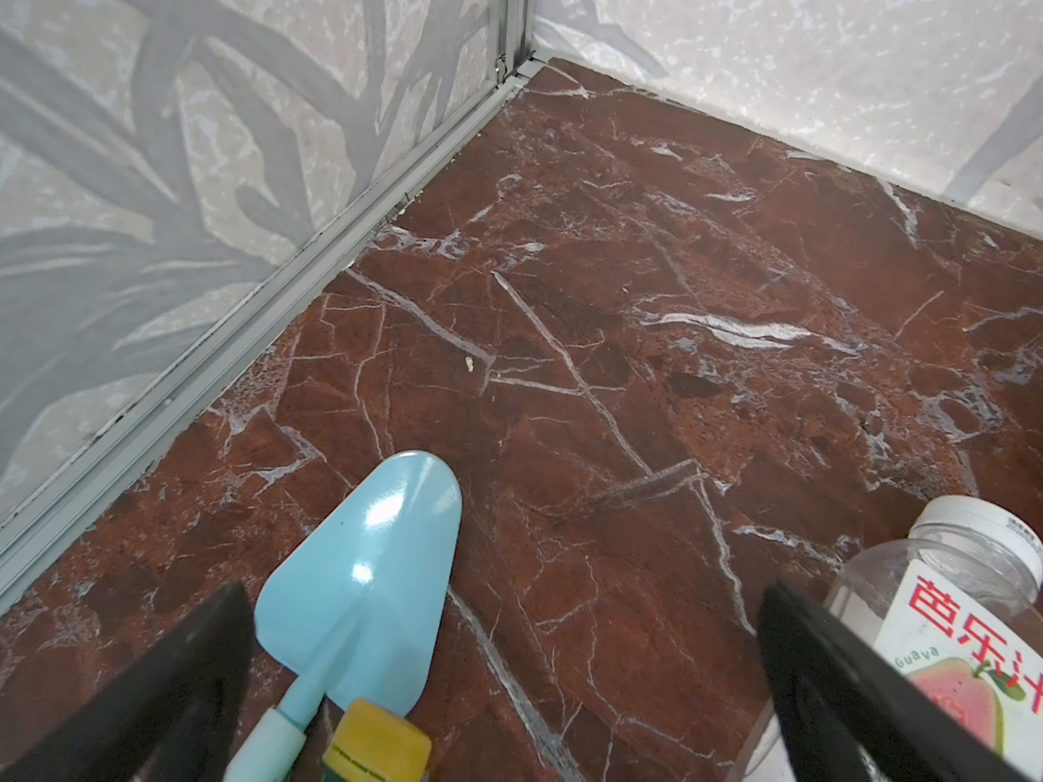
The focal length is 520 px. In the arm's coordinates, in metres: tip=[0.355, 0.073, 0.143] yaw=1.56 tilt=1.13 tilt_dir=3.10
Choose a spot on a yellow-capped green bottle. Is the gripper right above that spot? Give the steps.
Yellow-capped green bottle: pixel (380, 746)
Going straight down, the gripper lands at: (477, 688)
Offset right in the picture ≈ -0.031 m
Offset up in the picture ≈ -0.016 m
Picture right, in the arm's axes = (cos(yaw), sin(yaw)) = (cos(1.56), sin(1.56)) = (0.011, 1.000)
Picture up, in the arm's axes = (-sin(yaw), cos(yaw)) = (-1.000, 0.011)
Move = offset right × picture right + offset up × picture up = -0.031 × (0.011, 1.000) + (-0.016) × (-1.000, 0.011) = (0.016, -0.031) m
New position = tip + move = (0.355, 0.073) + (0.016, -0.031) = (0.371, 0.042) m
Distance to move = √(0.016² + (-0.031)²) = 0.035 m
Lined up (within 0.02 m)? 0.035 ≥ 0.02, so no
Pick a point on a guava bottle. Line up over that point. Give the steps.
Guava bottle: pixel (951, 627)
Going straight down, the gripper lands at: (477, 688)
Offset right in the picture ≈ 0.161 m
Offset up in the picture ≈ 0.013 m
Picture right, in the arm's axes = (cos(yaw), sin(yaw)) = (cos(1.56), sin(1.56)) = (0.011, 1.000)
Picture up, in the arm's axes = (-sin(yaw), cos(yaw)) = (-1.000, 0.011)
Move = offset right × picture right + offset up × picture up = 0.161 × (0.011, 1.000) + 0.013 × (-1.000, 0.011) = (-0.011, 0.161) m
New position = tip + move = (0.355, 0.073) + (-0.011, 0.161) = (0.344, 0.234) m
Distance to move = √((-0.011)² + 0.161²) = 0.161 m
Already lined up (within 0.02 m)? 0.161 ≥ 0.02, so no
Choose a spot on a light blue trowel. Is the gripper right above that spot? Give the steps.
Light blue trowel: pixel (370, 562)
Going straight down, the gripper lands at: (477, 688)
Offset right in the picture ≈ -0.045 m
Offset up in the picture ≈ 0.040 m
Picture right, in the arm's axes = (cos(yaw), sin(yaw)) = (cos(1.56), sin(1.56)) = (0.011, 1.000)
Picture up, in the arm's axes = (-sin(yaw), cos(yaw)) = (-1.000, 0.011)
Move = offset right × picture right + offset up × picture up = -0.045 × (0.011, 1.000) + 0.040 × (-1.000, 0.011) = (-0.040, -0.045) m
New position = tip + move = (0.355, 0.073) + (-0.040, -0.045) = (0.315, 0.028) m
Distance to move = √((-0.040)² + (-0.045)²) = 0.060 m
Lined up (within 0.02 m)? 0.060 ≥ 0.02, so no
